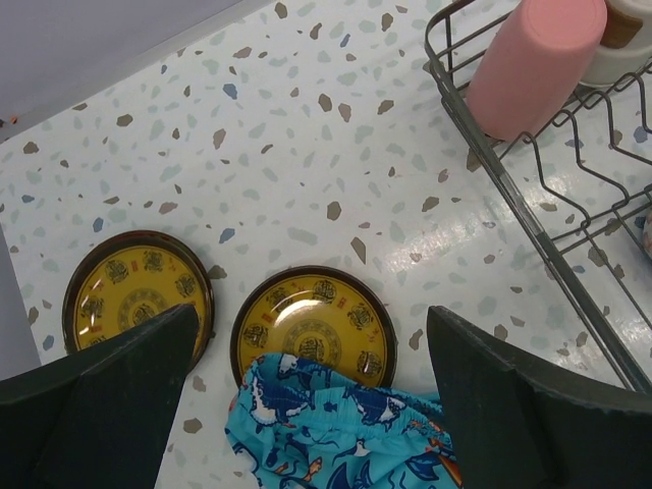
**does the gripper need to shift right to line up with the pink cup seen at <542, 50>
[1] Yes
[2] No**
[1]

**Does the TCP fall short of the pink cup seen at <542, 50> after 10 centimeters along its heading?
[1] Yes
[2] No**
[1]

**Am I, at my fingertips, closer than 40 centimeters to the yellow plate seen at <316, 313>?
[1] No
[2] Yes**
[2]

